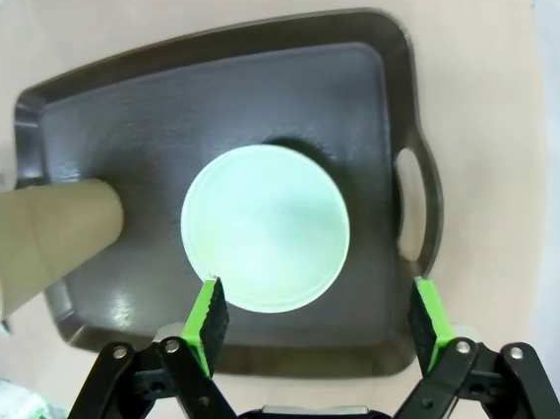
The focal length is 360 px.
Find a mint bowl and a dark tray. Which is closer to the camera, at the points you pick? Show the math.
Mint bowl: at (264, 228), depth ≈ 24.5 cm
Dark tray: at (240, 93), depth ≈ 27.4 cm
Depths: 24.5 < 27.4
Closer to the camera: mint bowl
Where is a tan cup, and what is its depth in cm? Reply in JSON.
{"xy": [53, 242], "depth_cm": 20.0}
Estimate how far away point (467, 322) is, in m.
0.286
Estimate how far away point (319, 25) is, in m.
0.242
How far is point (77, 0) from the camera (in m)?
0.279
